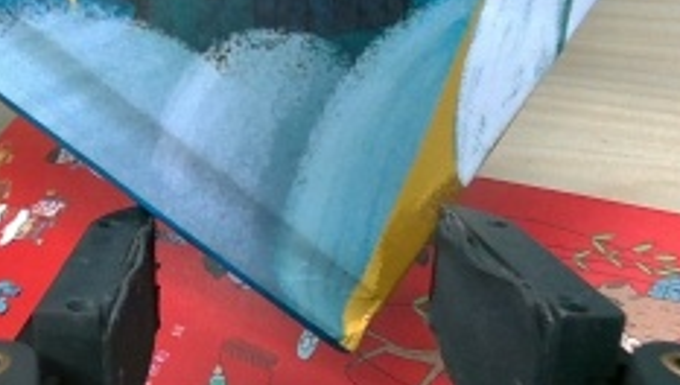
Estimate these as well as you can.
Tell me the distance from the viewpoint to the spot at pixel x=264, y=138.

9 cm

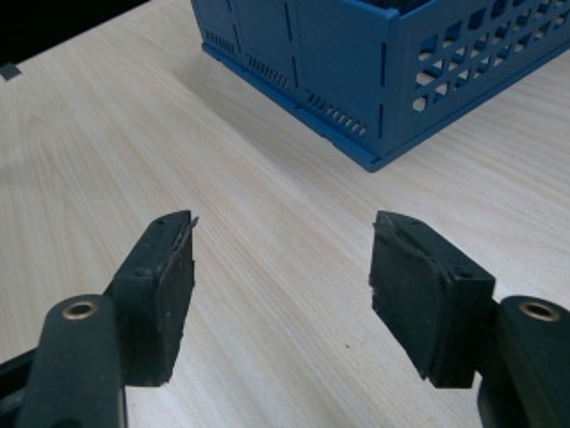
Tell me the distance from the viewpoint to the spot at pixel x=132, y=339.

7 cm

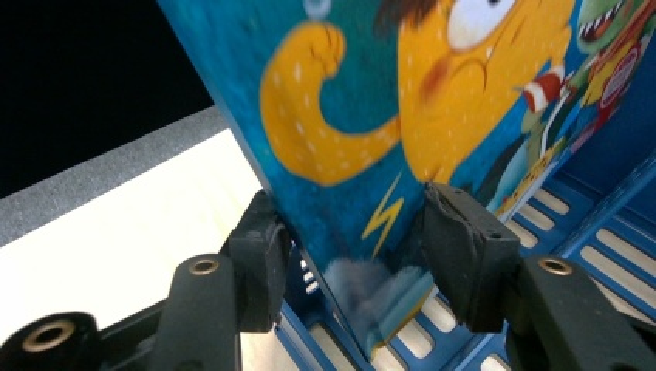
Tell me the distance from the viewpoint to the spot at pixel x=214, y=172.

31 cm

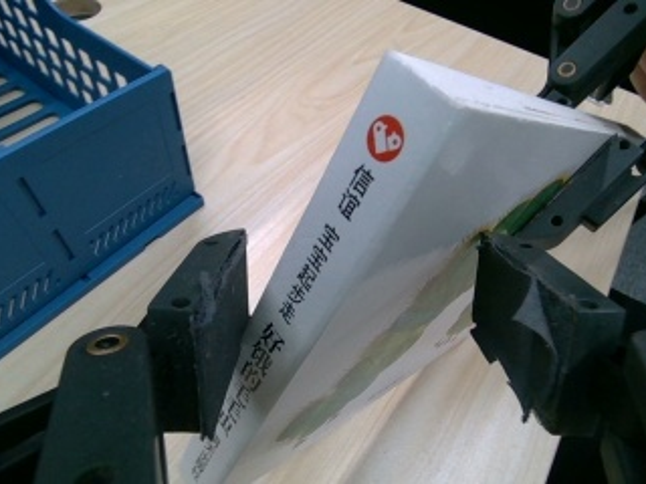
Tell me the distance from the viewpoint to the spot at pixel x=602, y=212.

12 cm

